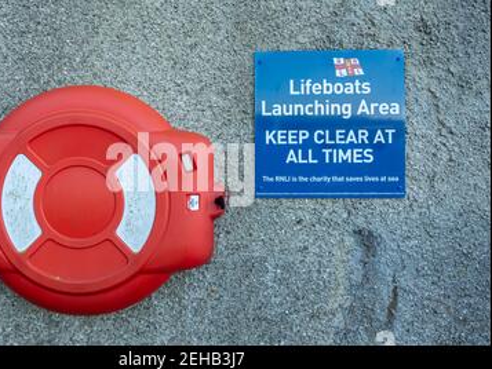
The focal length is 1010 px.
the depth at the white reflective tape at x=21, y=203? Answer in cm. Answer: 306.3 cm
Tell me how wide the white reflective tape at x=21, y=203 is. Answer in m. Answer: 0.092 m
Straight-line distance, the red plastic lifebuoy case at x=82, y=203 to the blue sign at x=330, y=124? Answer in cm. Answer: 82.3 cm
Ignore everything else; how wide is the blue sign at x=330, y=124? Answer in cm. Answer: 46.3 cm
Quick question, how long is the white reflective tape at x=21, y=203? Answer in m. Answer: 0.292 m
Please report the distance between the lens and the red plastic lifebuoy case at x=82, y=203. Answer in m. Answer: 3.044 m
